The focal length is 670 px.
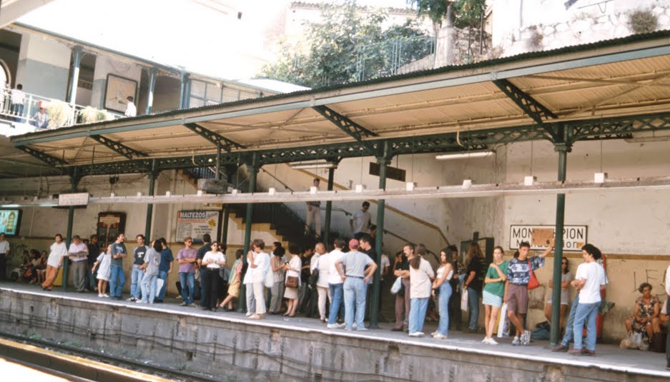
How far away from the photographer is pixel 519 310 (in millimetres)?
11026

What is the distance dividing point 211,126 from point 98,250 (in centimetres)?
820

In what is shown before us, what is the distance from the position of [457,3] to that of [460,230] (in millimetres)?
10620

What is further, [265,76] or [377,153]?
[265,76]

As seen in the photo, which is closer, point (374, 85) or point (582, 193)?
point (374, 85)

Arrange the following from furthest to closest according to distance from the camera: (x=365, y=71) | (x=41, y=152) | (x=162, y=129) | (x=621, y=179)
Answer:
(x=365, y=71) > (x=41, y=152) > (x=162, y=129) > (x=621, y=179)

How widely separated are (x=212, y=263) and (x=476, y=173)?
21.4ft

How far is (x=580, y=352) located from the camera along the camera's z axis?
9.95 metres

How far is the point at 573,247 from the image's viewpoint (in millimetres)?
12983

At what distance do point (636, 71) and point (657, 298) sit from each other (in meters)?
4.67

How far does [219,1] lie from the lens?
32.8 metres

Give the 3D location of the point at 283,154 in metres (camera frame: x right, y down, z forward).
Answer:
(-1.18, -0.83, 15.42)

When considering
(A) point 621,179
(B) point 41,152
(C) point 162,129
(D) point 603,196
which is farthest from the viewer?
(B) point 41,152

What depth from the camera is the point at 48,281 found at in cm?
1913

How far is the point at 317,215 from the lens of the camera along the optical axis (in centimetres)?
1817

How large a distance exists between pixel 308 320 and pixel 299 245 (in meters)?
4.52

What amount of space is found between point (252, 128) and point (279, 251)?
8.95 ft

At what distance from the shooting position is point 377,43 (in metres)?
29.6

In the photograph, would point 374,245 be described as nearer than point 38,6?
No

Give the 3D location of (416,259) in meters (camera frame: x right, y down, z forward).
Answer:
(1.41, 1.18, 11.60)

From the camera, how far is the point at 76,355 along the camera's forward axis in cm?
1361

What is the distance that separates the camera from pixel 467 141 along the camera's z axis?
12.2 metres

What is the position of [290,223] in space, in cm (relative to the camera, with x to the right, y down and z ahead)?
(-126, 94, 1921)
